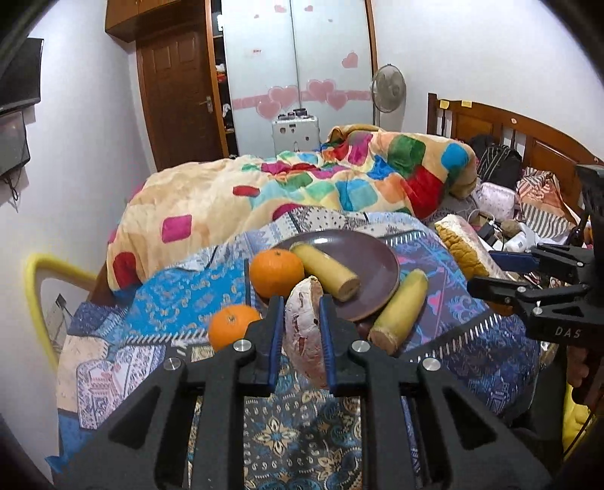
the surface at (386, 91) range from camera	1414 mm.
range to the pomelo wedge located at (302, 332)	102 mm.
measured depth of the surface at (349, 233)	369 mm.
